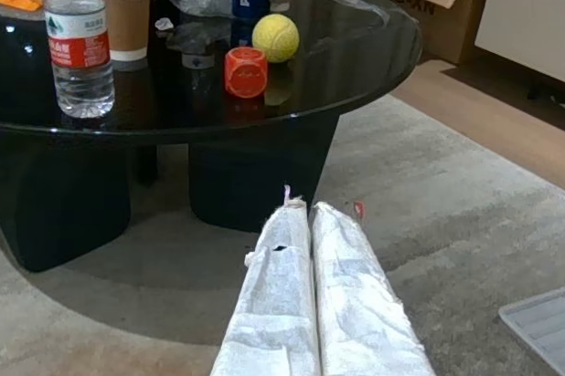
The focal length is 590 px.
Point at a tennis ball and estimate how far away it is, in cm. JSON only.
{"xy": [273, 36], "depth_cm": 81.6}
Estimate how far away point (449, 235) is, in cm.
128.2
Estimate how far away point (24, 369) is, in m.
0.940
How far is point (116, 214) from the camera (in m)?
1.175
